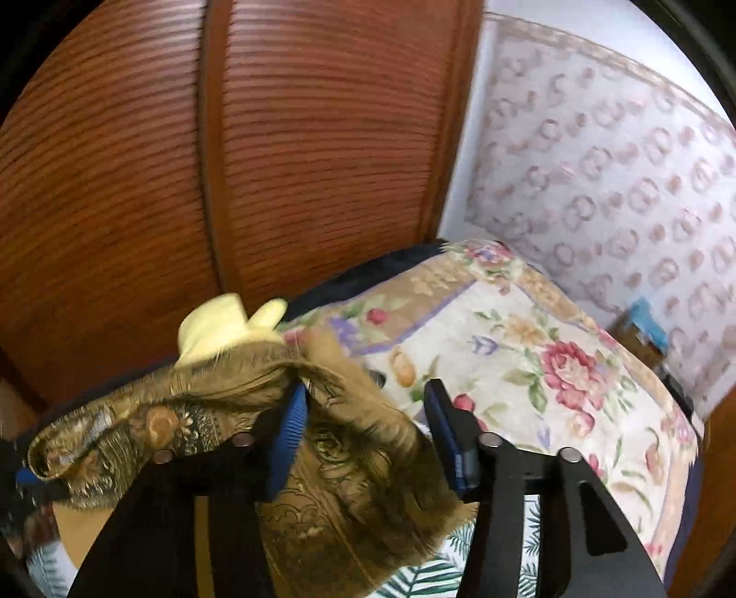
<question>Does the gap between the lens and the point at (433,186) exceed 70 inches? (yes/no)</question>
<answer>no</answer>
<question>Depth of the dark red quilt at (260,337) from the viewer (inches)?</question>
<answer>This image doesn't seem to have a dark red quilt in it.</answer>
